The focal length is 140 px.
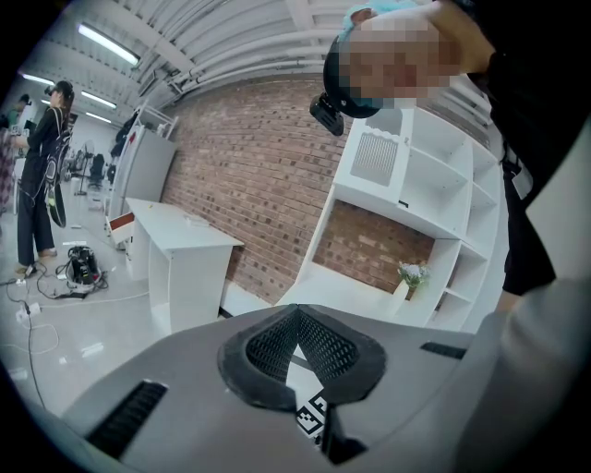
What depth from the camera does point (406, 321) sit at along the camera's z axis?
0.584 m

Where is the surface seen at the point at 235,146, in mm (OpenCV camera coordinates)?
(-578, -831, 1123)

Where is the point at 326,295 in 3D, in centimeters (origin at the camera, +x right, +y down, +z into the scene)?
(15.2, 30.8, 66.1)

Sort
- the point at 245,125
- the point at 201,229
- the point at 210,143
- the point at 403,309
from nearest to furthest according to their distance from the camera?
the point at 403,309 < the point at 201,229 < the point at 245,125 < the point at 210,143

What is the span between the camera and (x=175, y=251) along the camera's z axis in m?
0.561

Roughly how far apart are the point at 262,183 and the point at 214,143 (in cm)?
83.8

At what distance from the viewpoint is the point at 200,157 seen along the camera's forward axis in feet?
4.115

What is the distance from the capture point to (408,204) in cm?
70.8

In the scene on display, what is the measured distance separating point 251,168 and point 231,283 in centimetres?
99.9

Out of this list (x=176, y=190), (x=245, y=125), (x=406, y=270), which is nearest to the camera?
(x=406, y=270)

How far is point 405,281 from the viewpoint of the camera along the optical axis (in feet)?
2.078

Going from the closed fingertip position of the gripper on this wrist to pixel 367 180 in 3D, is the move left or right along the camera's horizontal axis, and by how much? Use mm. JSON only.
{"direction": "right", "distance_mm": 303}

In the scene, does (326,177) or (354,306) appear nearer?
(354,306)

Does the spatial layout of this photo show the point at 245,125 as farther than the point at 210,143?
No

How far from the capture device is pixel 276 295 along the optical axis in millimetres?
1024

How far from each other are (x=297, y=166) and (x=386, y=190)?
2.165 ft

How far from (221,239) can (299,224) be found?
587 millimetres

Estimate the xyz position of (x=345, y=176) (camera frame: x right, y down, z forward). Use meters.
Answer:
(0.220, -0.257, 0.576)

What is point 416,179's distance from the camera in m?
0.682

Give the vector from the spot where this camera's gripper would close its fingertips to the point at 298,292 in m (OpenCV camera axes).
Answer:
(0.003, 0.209, 0.490)

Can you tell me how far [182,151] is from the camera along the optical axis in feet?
4.494

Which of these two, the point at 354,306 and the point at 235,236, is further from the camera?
the point at 235,236

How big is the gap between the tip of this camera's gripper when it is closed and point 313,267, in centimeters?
76.7

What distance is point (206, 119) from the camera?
1264mm

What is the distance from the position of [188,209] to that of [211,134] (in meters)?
0.883

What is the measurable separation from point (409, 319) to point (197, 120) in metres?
2.944

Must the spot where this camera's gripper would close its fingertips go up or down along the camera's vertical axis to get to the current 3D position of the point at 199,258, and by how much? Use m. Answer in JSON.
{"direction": "down", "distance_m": 0.088}
